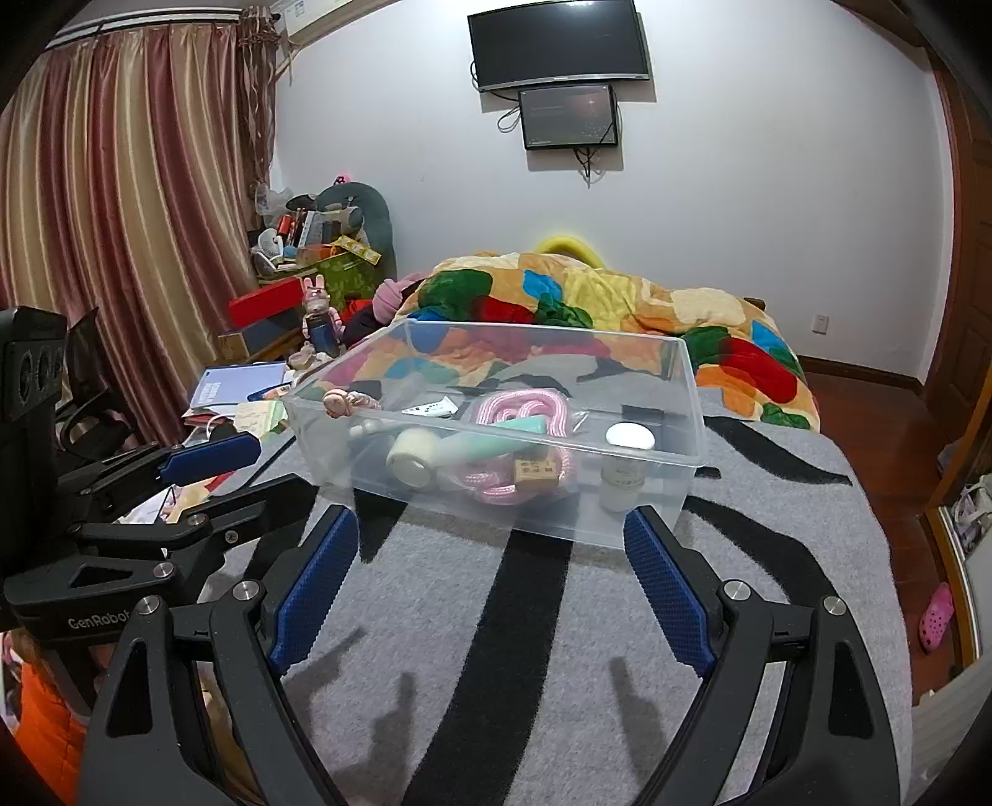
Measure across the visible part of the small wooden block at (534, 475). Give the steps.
Physical size ≈ 2.3 cm
Endpoints: (514, 475), (558, 475)
Size in pixels = 558 - 514 = 44 px
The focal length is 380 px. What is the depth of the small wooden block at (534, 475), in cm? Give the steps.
Distance = focal length × physical size / size in pixels = 380 × 2.3 / 44 = 19.9 cm
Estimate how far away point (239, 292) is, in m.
1.565
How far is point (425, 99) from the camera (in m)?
1.353
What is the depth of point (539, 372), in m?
0.334
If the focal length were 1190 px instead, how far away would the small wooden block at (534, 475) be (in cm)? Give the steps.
Distance = focal length × physical size / size in pixels = 1190 × 2.3 / 44 = 62.2 cm
